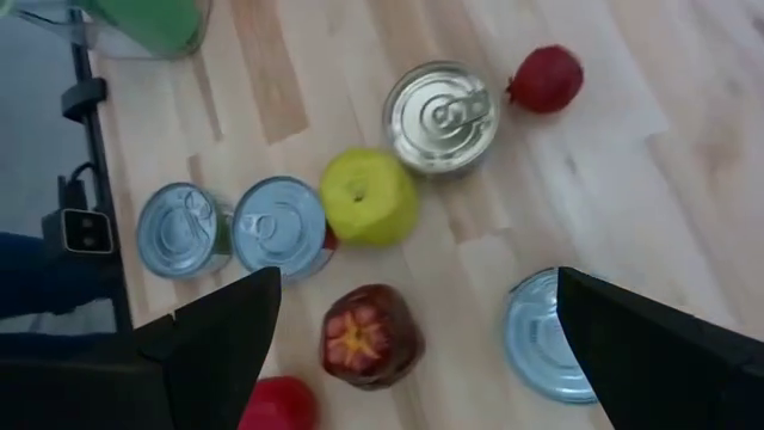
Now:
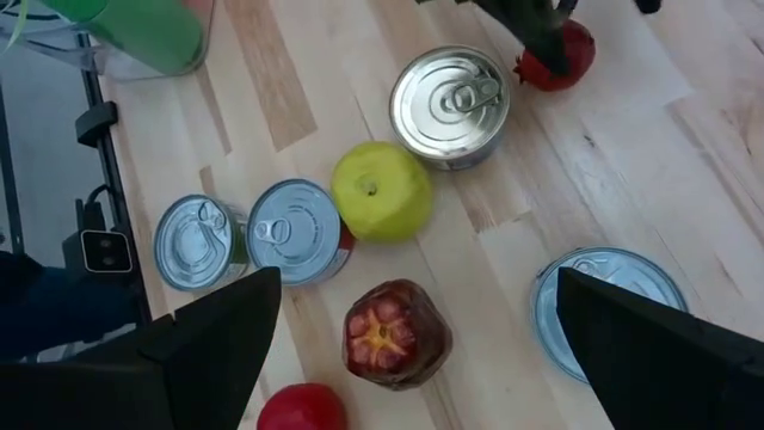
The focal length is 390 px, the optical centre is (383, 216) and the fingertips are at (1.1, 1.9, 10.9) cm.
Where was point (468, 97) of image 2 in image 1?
[459, 112]
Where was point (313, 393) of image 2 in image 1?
[286, 387]
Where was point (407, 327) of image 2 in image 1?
[383, 332]
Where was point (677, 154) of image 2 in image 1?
[649, 185]
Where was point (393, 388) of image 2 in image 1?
[364, 388]
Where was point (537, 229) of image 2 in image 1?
[513, 246]
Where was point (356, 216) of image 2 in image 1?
[342, 219]
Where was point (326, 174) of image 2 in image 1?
[315, 173]
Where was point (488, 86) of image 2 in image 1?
[480, 104]
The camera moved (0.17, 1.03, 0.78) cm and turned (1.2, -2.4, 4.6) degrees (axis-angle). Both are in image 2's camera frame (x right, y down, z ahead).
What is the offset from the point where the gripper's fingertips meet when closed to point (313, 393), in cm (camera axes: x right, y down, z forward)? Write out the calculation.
In image 1: (286, 387)
Lens distortion: small
With the camera's turn undone = (286, 387) rotated by (-1.2, 2.4, -4.6) degrees = (317, 402)
Parallax in y = 402 − 393 = 9 px, too small to triangulate
Estimated depth ≈ 28.8 cm
Right of the camera = (x − centre x) × depth / focal length = (313 − 383) × 28.8 / 390 = -5.2 cm
Down from the camera = (y − centre y) × depth / focal length = (393 − 216) × 28.8 / 390 = 13.1 cm
From the fingertips = (right, down, depth) − fingertips = (-5.2, 13.1, 28.8) − (1.1, 1.9, 10.9) = (-6.3, 11.2, 17.9) cm
If I closed now, would that point be between the fingertips? no
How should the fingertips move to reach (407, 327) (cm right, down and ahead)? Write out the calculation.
In image 1: (383, 332)
Lens distortion: small
With the camera's turn undone = (383, 332) rotated by (-1.2, 2.4, -4.6) degrees = (409, 340)
Parallax in y = 340 − 327 = 13 px
Pixels from centre = 340 − 216 = 124 px
Depth = (focal length × move down − pixels from centre × move ahead) / parallax = (390 × 1.03 − 124 × 0.78) / 13 = (401.7 − 96.72) / 13 = 304.98 / 13 = 23.5 cm
Right of the camera = (x − centre x) × depth / focal length = (407 − 383) × 23.5 / 390 = 1.4 cm
Down from the camera = (y − centre y) × depth / focal length = (327 − 216) × 23.5 / 390 = 6.7 cm
From the fingertips = (right, down, depth) − fingertips = (1.4, 6.7, 23.5) − (1.1, 1.9, 10.9) = (0.3, 4.8, 12.6) cm
If I closed now, would that point be between the fingertips? no
